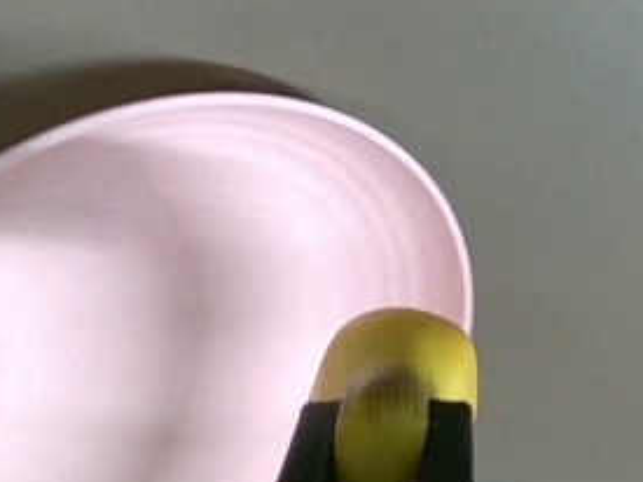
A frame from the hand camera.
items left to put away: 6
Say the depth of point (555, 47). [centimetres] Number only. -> 30.3
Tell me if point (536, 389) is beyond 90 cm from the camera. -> Nope
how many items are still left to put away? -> there are 6 items left to put away.
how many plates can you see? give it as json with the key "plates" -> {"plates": 1}
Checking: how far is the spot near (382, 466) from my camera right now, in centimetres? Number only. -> 14.4
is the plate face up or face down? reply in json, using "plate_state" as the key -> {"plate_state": "face up"}
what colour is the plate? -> pale pink
